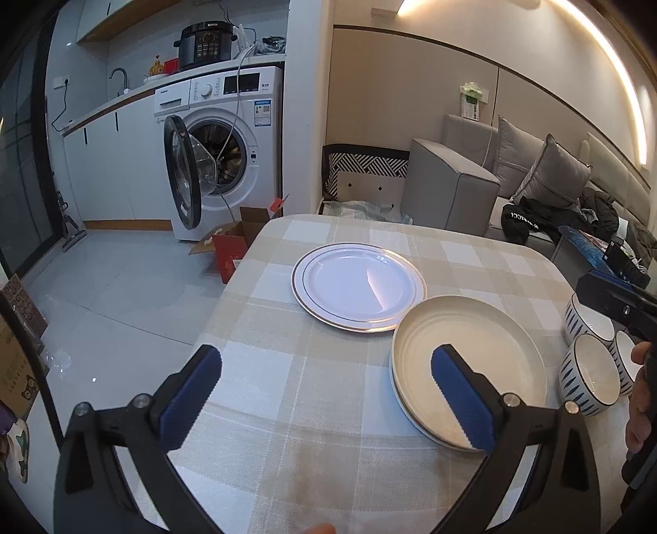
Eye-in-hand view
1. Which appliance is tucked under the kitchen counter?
A washing machine
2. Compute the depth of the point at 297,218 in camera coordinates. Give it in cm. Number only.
49.5
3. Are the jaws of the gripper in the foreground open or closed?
Open
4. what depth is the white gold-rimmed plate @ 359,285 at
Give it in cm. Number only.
34.3
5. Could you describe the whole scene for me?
A two-jawed gripper reaches over a table with a checked cloth, where plates and patterned bowls are set out. Behind it are a grey sofa with cushions and a kitchen counter with a front-loading washing machine beneath it. Part of another gripper and a hand show at the right edge.
